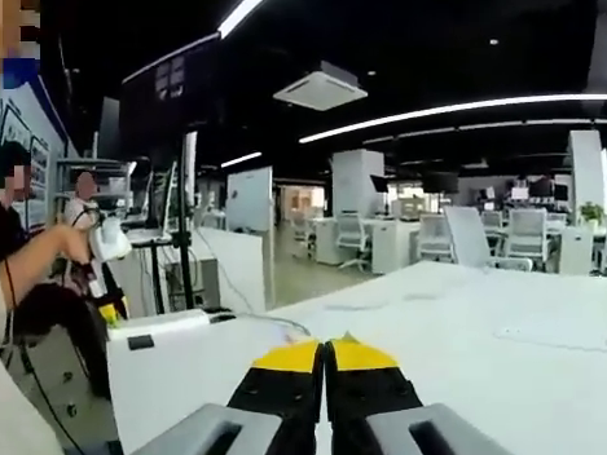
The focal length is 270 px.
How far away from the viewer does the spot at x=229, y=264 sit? In camera coordinates, the spot at x=229, y=264 has a depth of 6.6 feet.
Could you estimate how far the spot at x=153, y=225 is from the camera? The spot at x=153, y=225 lies at roughly 4.2 feet from the camera.
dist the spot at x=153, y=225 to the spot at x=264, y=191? Between the spot at x=153, y=225 and the spot at x=264, y=191, the distance is 4.4 feet.
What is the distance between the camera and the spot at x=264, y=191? The camera sees the spot at x=264, y=191 at a depth of 8.2 feet.
